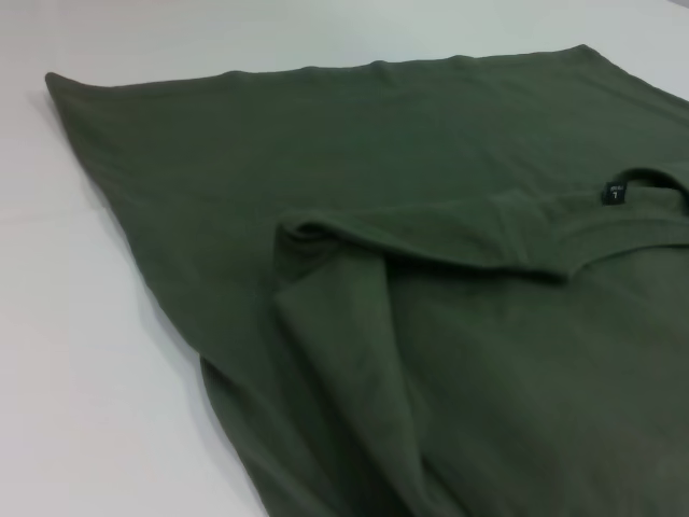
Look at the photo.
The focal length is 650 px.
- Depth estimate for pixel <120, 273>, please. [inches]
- Looks like 12.1 inches.
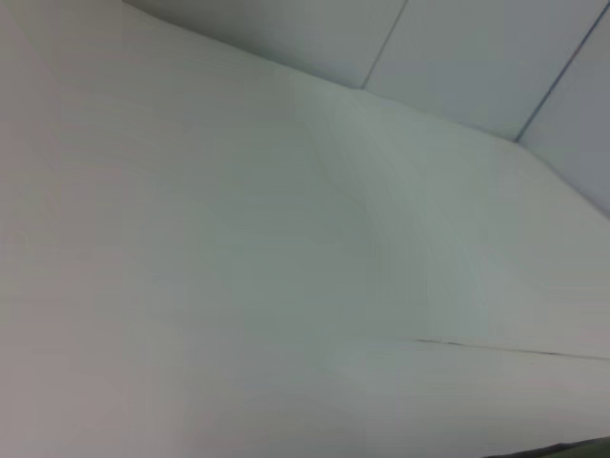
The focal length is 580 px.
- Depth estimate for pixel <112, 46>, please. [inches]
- Looks like 25.3 inches.
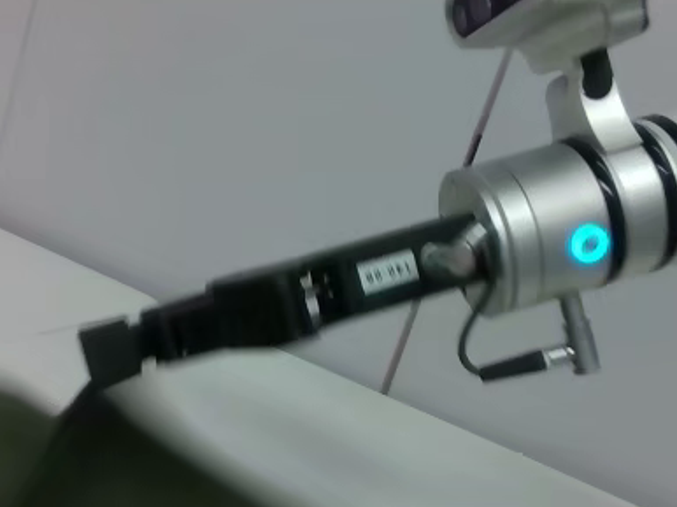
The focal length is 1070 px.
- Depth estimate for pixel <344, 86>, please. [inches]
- Looks like 31.8 inches.
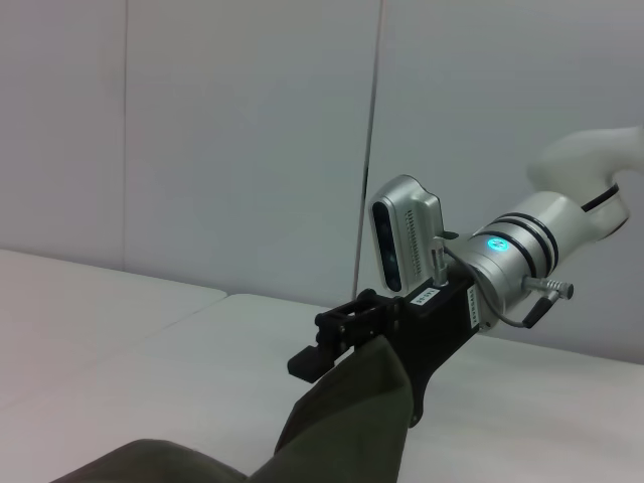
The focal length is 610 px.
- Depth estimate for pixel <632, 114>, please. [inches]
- Looks like 28.9 inches.
